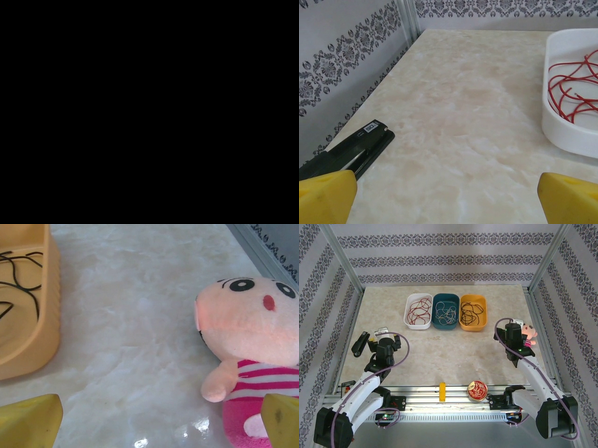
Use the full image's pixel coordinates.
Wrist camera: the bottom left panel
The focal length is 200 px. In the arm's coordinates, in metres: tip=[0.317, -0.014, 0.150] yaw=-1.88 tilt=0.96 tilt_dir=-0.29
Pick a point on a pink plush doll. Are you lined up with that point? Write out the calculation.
Pink plush doll: pixel (264, 335)
Spot straight below the gripper: (164, 425)
Gap right in the picture ≈ 0.087 m
Gap up in the picture ≈ 0.063 m
Picture right, in the arm's axes = (cos(yaw), sin(yaw)) = (cos(-1.88), sin(-1.88)) = (-0.304, -0.953)
Picture up, in the arm's axes = (-sin(yaw), cos(yaw)) = (0.953, -0.304)
Move = gap right × picture right + gap up × picture up = 0.087 × (-0.304, -0.953) + 0.063 × (0.953, -0.304) = (0.034, -0.102) m
New position = tip + move = (0.317, -0.014) + (0.034, -0.102) = (0.351, -0.116) m
Length of the move = √(0.034² + (-0.102)²) = 0.108 m
Lined up (within 0.02 m)? 0.108 ≥ 0.02, so no
